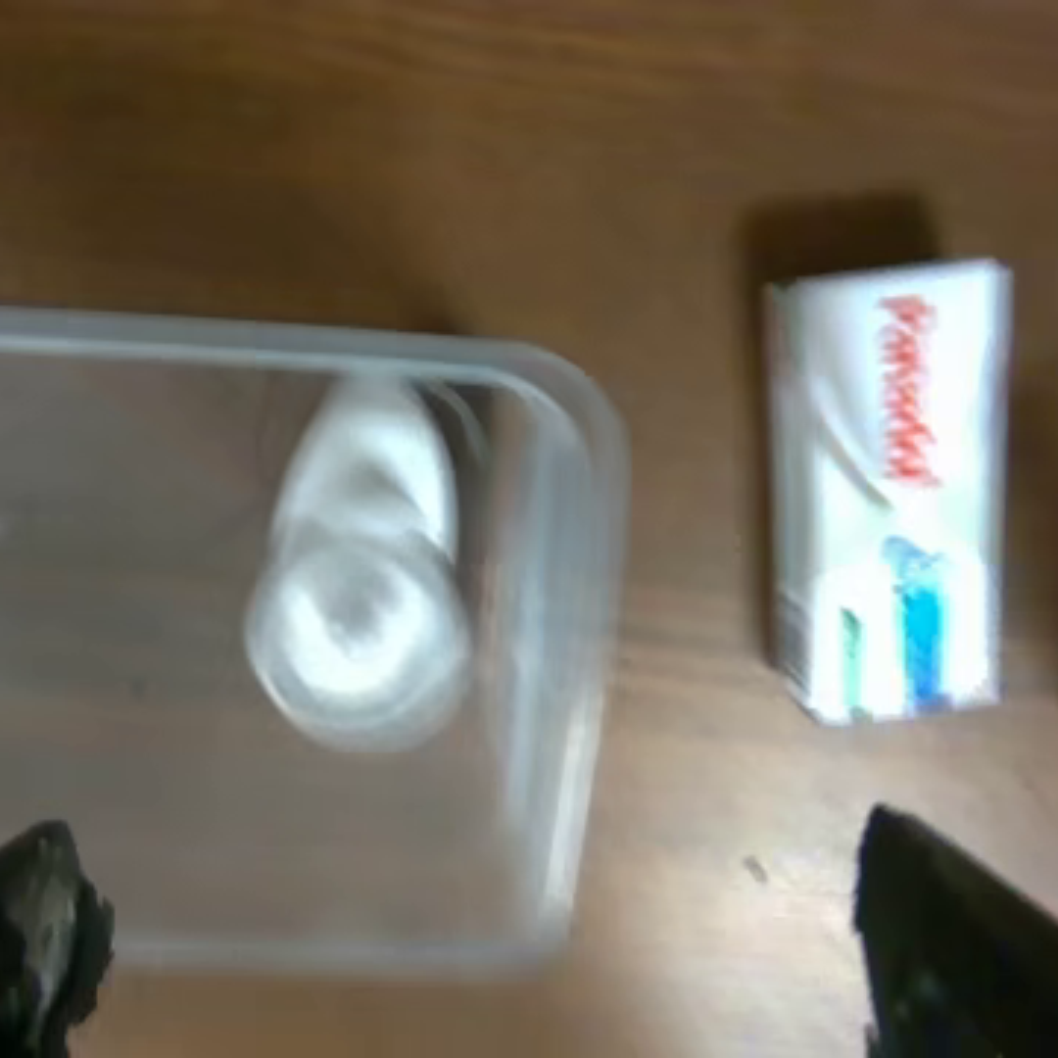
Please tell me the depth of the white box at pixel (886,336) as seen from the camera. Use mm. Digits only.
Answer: 241
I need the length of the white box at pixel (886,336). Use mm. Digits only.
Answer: 123
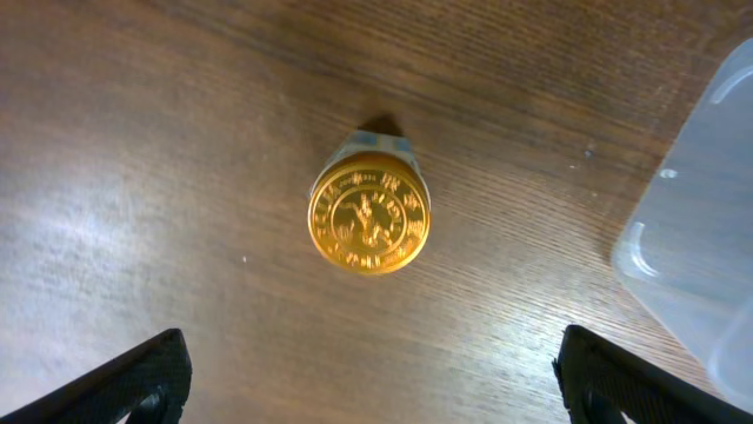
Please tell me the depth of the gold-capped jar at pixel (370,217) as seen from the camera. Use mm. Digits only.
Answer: 120
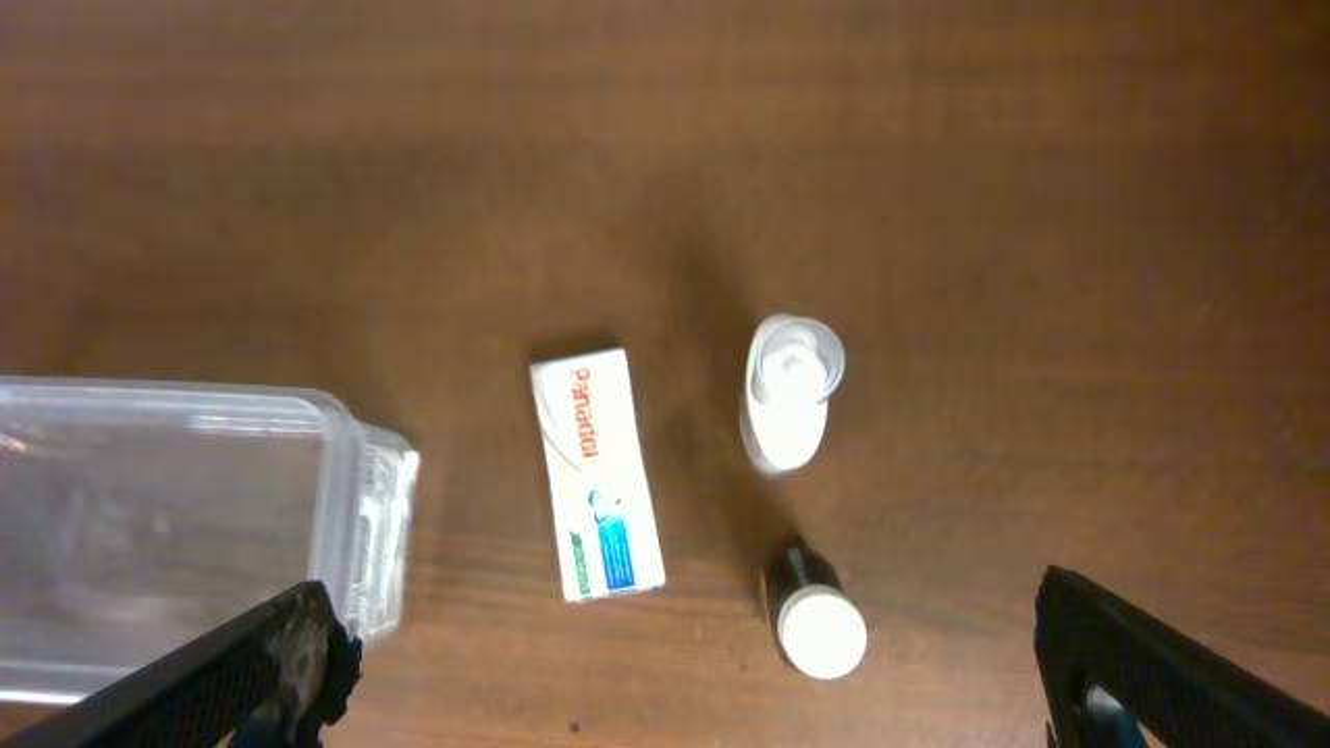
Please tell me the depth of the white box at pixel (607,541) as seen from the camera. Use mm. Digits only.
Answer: 333
